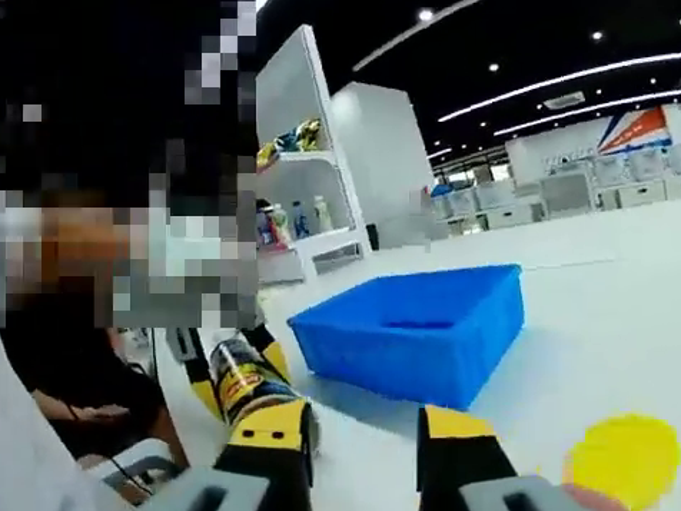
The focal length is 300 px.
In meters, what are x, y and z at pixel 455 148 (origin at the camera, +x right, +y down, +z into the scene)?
(2.090, -2.008, 5.061)

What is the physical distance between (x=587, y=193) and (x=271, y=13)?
2.998m

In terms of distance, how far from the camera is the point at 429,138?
5.134 m

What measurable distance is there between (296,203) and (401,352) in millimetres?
1451

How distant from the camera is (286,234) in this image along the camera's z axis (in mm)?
1293

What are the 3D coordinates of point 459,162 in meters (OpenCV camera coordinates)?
(2.158, -1.728, 5.061)

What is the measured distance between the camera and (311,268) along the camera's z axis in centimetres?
122.1

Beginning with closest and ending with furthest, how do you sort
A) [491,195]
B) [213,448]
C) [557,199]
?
[213,448] < [557,199] < [491,195]

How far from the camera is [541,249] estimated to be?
0.567m

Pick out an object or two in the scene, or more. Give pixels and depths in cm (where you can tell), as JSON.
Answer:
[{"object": "box", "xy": [419, 331], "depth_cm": 20.7}, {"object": "lid", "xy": [624, 460]}]

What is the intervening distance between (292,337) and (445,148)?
5.473m

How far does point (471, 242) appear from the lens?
3.075ft

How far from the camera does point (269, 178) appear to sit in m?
1.411

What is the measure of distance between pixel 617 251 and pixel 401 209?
2728mm

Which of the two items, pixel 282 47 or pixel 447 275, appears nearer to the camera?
pixel 447 275

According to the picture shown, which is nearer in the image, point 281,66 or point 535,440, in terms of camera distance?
point 535,440

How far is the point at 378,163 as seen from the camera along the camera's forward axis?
9.843ft

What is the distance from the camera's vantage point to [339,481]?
16.4 cm
